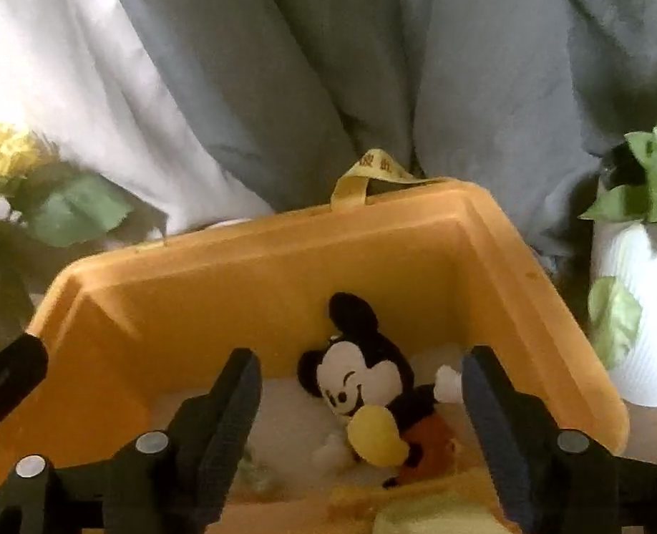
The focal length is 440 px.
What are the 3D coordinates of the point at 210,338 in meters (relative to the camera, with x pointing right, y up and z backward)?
(-0.084, -0.051, -0.304)

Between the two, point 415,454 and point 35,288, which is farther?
point 35,288

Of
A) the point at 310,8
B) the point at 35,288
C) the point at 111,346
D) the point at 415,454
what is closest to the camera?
the point at 415,454

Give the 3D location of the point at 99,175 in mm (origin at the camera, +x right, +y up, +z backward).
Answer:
(-193, 74, -331)

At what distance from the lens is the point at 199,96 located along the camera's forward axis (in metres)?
0.353

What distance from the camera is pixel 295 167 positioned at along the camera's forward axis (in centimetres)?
33.3

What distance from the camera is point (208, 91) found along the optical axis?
1.133ft

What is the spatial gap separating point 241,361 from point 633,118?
358 mm

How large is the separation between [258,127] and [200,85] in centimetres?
8.1

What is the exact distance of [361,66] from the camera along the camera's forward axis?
28.2cm

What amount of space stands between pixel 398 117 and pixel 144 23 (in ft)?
0.763

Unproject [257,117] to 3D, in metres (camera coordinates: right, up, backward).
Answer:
(-0.052, 0.107, -0.304)

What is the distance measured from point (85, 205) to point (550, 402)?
339 millimetres

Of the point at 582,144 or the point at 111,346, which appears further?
the point at 582,144

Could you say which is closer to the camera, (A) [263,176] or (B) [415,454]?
(B) [415,454]

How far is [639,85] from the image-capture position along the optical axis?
0.854 ft

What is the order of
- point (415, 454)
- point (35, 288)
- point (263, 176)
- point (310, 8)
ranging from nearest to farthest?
1. point (415, 454)
2. point (310, 8)
3. point (35, 288)
4. point (263, 176)

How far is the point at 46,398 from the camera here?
21.2 centimetres

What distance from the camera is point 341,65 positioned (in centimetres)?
28.0

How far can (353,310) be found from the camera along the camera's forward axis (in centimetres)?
27.7

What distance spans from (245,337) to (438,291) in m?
0.136

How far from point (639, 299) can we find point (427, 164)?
186mm

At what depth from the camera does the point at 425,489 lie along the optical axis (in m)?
0.116
